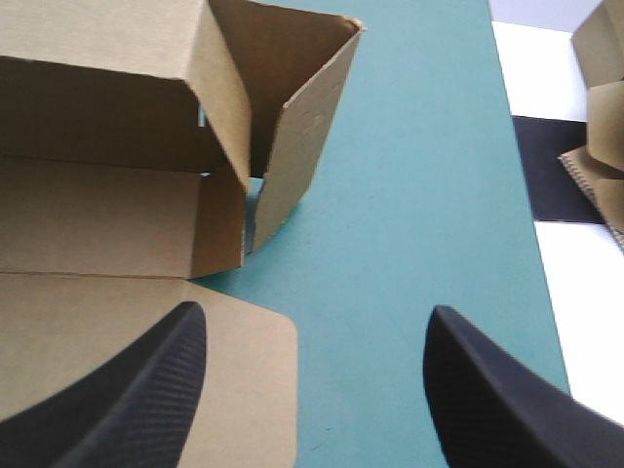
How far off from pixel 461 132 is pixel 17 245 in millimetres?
457

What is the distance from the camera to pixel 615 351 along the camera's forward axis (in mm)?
532

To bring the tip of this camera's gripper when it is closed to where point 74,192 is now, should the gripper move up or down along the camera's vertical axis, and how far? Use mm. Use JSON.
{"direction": "up", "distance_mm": 49}

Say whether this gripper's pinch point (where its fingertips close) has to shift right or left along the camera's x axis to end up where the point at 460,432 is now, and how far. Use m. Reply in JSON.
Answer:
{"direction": "right", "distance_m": 0.029}

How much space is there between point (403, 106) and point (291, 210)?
19.3 cm

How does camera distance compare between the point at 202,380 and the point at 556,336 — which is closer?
the point at 202,380

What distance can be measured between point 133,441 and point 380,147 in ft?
1.536

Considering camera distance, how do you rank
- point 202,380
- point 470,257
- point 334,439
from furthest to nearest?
point 470,257
point 334,439
point 202,380

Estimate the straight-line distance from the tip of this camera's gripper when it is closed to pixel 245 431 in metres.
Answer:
0.297

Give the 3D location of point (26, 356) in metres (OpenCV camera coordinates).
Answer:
(-0.216, 0.110, 0.369)

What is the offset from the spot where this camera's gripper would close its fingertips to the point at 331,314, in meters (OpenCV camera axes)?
(0.017, 0.060, 0.307)

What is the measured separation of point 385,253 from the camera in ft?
1.528

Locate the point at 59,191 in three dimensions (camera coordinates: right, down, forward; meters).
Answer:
(-0.221, -0.017, 0.428)

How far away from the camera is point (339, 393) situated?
0.402 m

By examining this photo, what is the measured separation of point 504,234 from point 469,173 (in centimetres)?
7.6

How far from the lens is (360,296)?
441 millimetres

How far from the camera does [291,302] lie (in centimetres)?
42.8

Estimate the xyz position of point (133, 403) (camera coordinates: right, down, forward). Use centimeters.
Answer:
(-2.8, 3.0, 7.7)

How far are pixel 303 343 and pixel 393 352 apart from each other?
0.080 m

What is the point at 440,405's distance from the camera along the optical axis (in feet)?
0.358

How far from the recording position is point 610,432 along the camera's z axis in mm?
69

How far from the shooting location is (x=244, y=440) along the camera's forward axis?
0.376m

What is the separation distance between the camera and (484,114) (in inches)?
22.49

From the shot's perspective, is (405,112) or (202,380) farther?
(405,112)

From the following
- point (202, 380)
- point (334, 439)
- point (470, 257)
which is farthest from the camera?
point (470, 257)

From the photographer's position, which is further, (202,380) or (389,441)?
(389,441)

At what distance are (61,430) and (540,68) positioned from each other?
0.785 m
